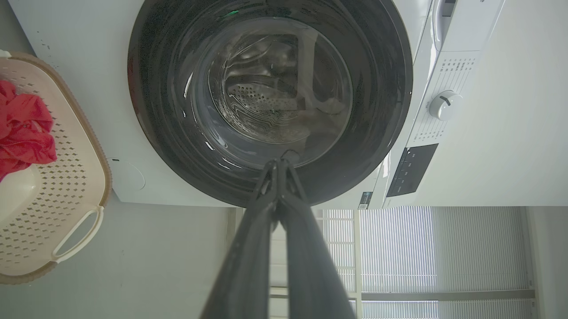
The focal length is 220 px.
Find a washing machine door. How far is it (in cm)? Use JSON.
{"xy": [155, 110], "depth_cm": 40.6}
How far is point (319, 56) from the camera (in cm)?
39.6
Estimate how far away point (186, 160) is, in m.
0.463
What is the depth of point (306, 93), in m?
0.450
